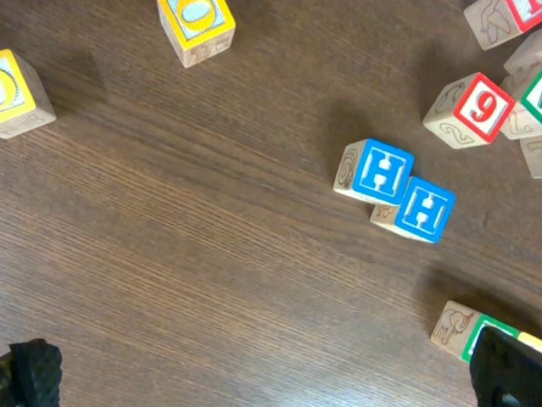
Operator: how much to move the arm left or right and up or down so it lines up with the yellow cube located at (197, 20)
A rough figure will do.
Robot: left by 27 mm and up by 75 mm
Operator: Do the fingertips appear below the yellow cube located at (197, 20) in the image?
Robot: yes
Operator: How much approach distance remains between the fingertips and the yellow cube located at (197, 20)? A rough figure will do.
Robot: 150 mm
